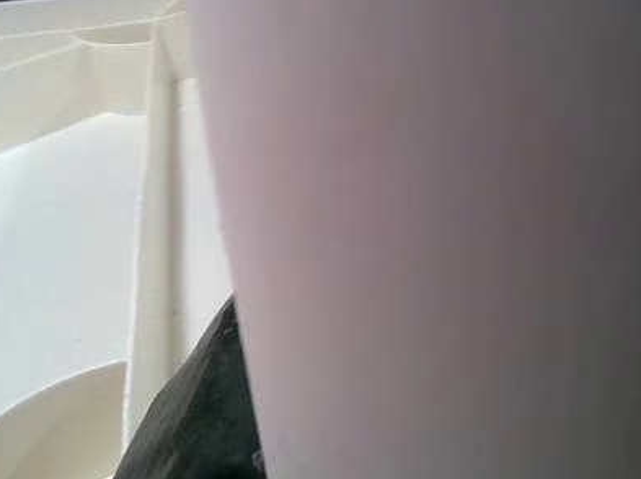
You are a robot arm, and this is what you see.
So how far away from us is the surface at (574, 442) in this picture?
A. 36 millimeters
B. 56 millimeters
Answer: B
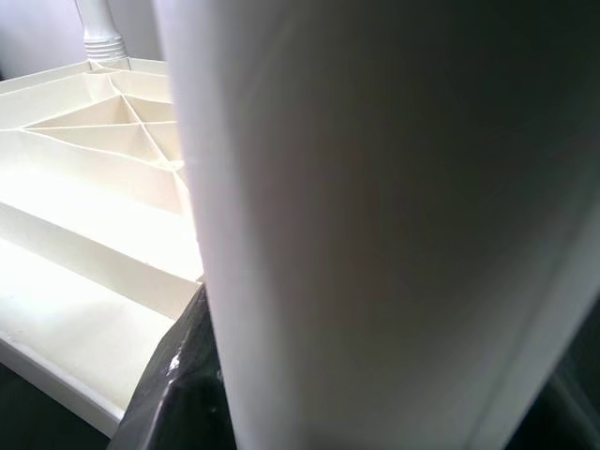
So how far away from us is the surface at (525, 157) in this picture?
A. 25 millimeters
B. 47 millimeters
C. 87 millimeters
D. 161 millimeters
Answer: B
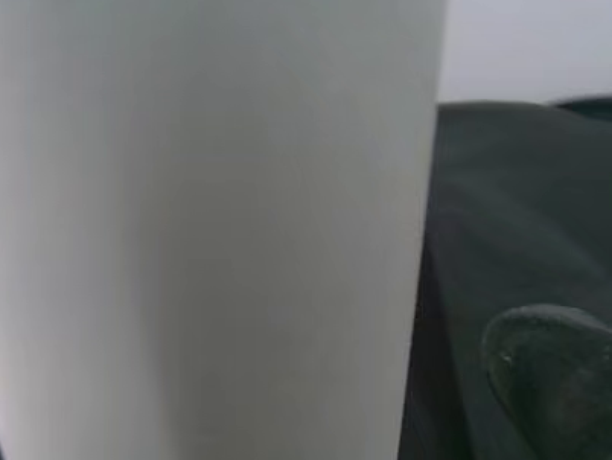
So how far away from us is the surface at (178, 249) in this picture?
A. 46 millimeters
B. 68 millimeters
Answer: A
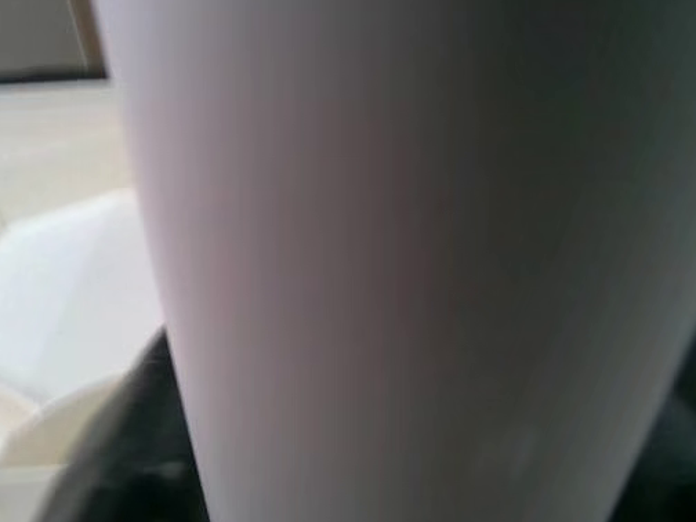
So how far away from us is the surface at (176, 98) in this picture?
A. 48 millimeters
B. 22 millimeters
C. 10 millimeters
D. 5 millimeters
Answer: A
